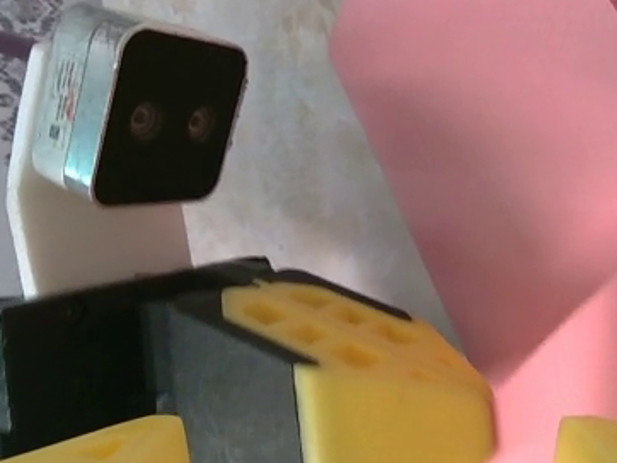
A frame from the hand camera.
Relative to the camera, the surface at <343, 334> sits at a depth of 14.5 cm.
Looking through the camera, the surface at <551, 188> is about 15.0 cm away.
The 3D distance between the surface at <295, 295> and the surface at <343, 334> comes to 2.2 cm.
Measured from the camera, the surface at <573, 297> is 14.8 cm away.
